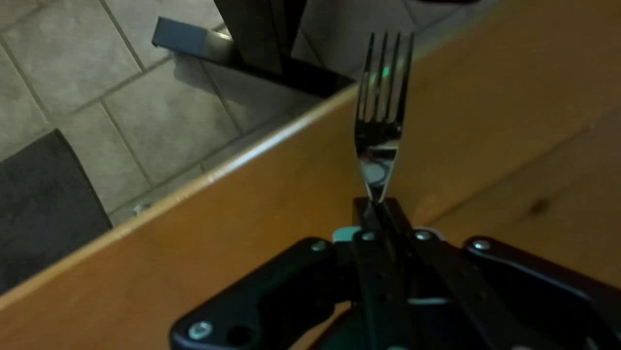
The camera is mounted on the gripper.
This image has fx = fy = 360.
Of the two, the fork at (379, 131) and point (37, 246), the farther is point (37, 246).
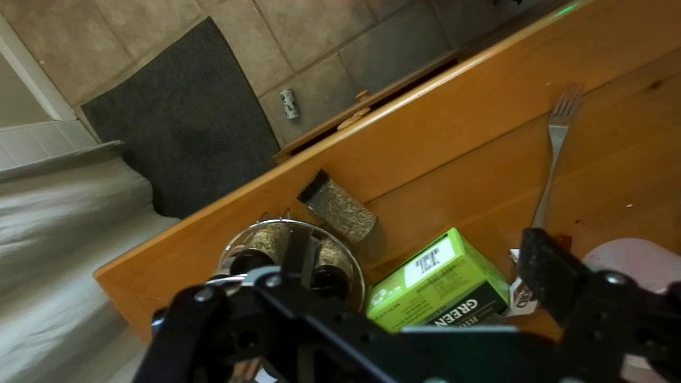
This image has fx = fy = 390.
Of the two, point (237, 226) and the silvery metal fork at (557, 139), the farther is point (237, 226).
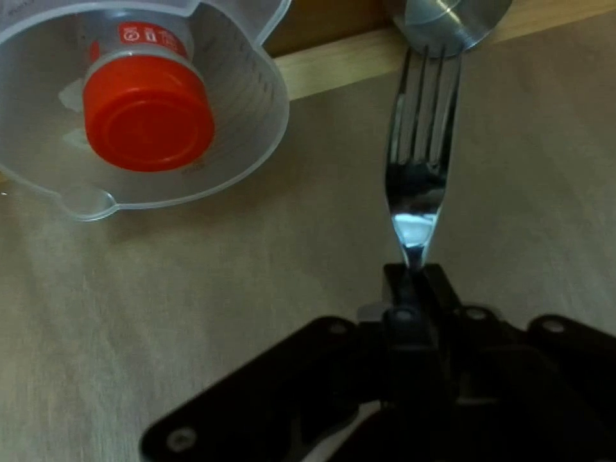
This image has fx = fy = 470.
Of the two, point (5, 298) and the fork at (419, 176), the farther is point (5, 298).
